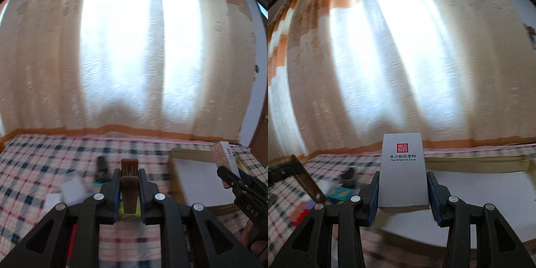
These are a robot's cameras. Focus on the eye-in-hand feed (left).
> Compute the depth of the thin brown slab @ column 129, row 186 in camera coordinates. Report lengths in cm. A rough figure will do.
~10 cm
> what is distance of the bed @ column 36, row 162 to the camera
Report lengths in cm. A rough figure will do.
~29 cm
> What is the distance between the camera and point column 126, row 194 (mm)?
~104 mm
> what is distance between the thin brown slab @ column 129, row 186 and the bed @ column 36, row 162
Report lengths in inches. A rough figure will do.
~14 in
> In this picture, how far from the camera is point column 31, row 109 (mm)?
~365 mm
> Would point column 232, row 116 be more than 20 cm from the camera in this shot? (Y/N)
Y
